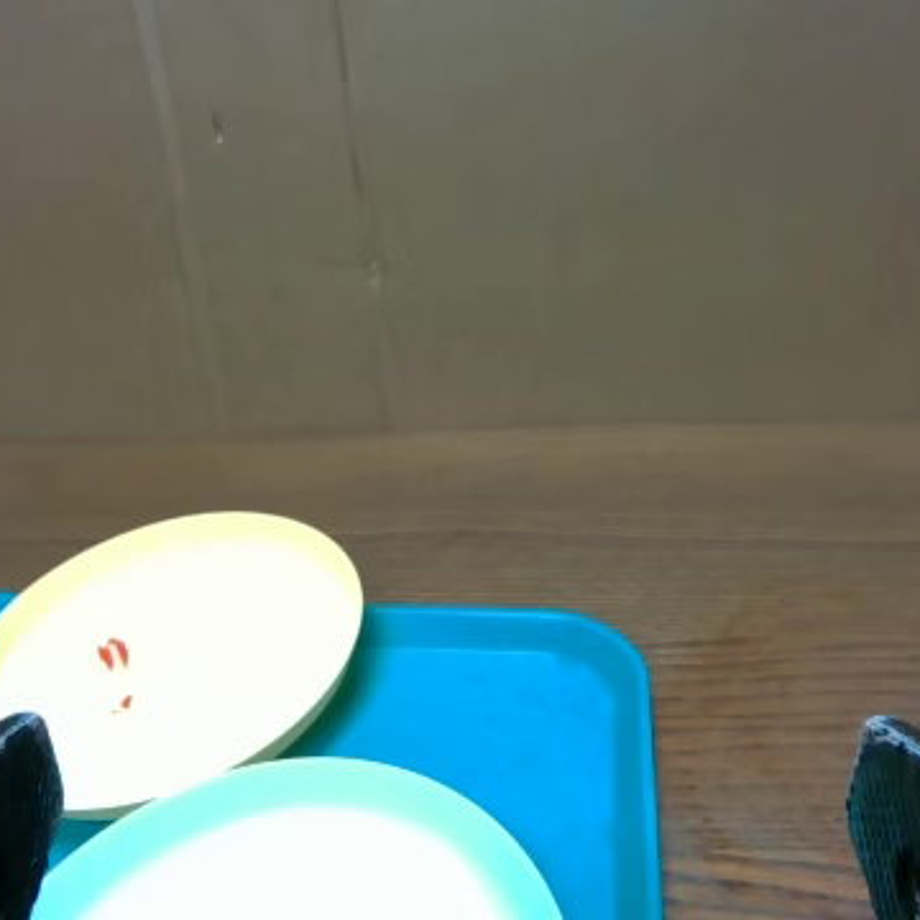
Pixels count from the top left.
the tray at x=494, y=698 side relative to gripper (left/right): right
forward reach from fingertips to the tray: 21.8 cm
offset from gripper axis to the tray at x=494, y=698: 1.8 cm to the right; 17.9 cm down
